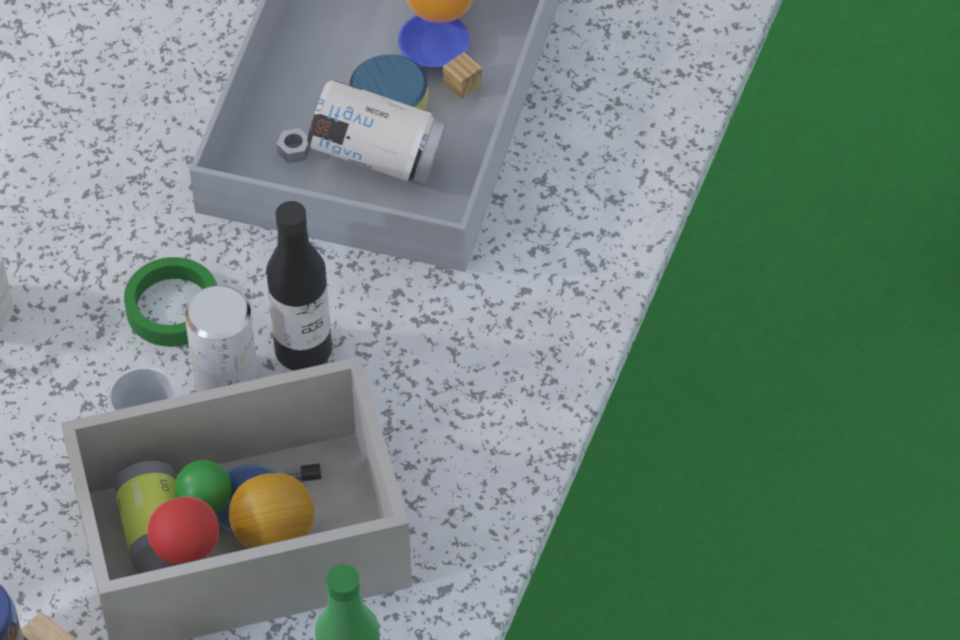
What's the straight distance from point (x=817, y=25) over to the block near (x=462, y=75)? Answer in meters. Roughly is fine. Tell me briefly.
The distance separating point (x=817, y=25) and the block near (x=462, y=75) is roughly 1.1 m.
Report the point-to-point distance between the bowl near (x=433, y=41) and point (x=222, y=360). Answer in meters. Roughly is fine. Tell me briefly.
Straight-line distance, the bowl near (x=433, y=41) to point (x=222, y=360): 0.5 m.
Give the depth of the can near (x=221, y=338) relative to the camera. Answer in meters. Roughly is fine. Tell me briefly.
The distance from the camera to the can near (x=221, y=338) is 3.2 m.
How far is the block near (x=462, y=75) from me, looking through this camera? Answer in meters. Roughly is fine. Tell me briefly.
From where the picture was taken, the block near (x=462, y=75) is about 3.5 m away.
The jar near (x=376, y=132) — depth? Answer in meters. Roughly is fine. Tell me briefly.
In camera coordinates, the jar near (x=376, y=132) has a depth of 3.4 m.
